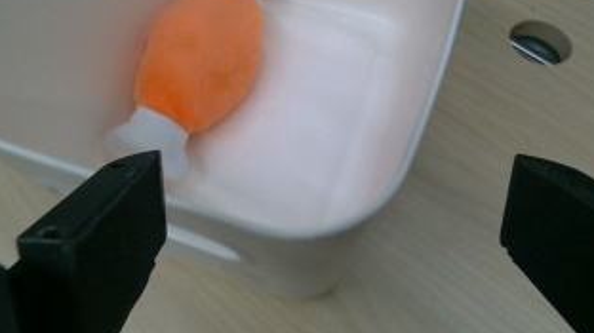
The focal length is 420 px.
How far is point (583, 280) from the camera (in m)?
0.07
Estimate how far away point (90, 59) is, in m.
0.24
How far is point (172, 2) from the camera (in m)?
0.30
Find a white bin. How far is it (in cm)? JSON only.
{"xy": [25, 59], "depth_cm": 19.8}
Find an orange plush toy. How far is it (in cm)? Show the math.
Position in the image: (198, 67)
Endpoints: (148, 42), (250, 84)
Span in the image = sqrt((250 - 148)^2 + (84 - 42)^2) = 110 px
Physical span ≈ 7.3 cm
Distance from the camera = focal length * physical span / span in the image = 420 * 7.3 / 110 = 27.9 cm
